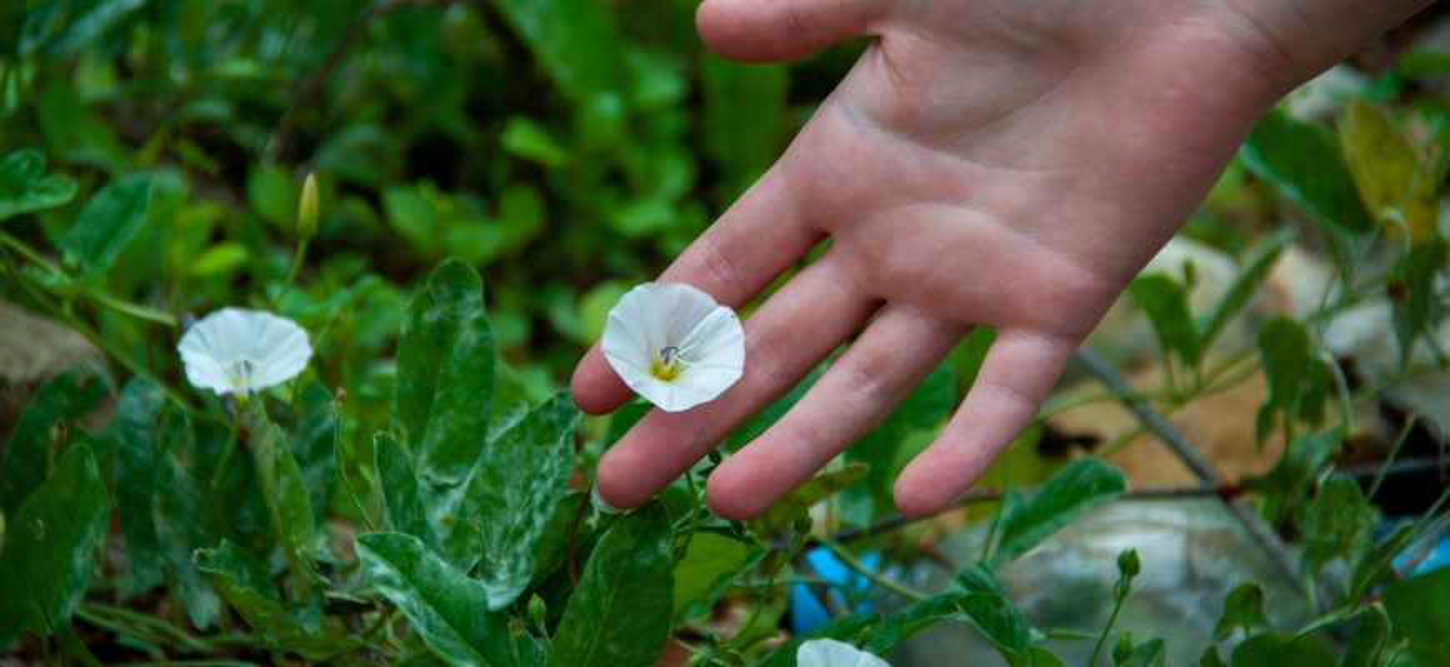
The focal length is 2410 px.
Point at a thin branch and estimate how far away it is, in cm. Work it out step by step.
Position in the image: (1190, 461)
Endpoints: (1080, 347), (1299, 577)
Size in pixels = √((1299 − 1080)² + (577 − 347)²) = 318 px
Real size ≈ 13.9 cm
Distance = focal length × real size ÷ size in pixels = 2410 × 13.9 ÷ 318 = 105.3 cm
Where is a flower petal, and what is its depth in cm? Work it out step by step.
Position in the image: (680, 332)
Endpoints: (607, 320), (742, 369)
Size in pixels = √((742 − 607)² + (369 − 320)²) = 144 px
Real size ≈ 5.0 cm
Distance = focal length × real size ÷ size in pixels = 2410 × 5.0 ÷ 144 = 83.7 cm
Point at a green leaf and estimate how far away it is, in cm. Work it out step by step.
Position in the image: (445, 374)
Endpoints: (439, 482), (450, 260)
Size in pixels = √((450 − 439)² + (482 − 260)²) = 222 px
Real size ≈ 8.1 cm
Distance = focal length × real size ÷ size in pixels = 2410 × 8.1 ÷ 222 = 87.9 cm
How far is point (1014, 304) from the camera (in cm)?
85.4
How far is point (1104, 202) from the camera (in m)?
0.864
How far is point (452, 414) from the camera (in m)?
0.882
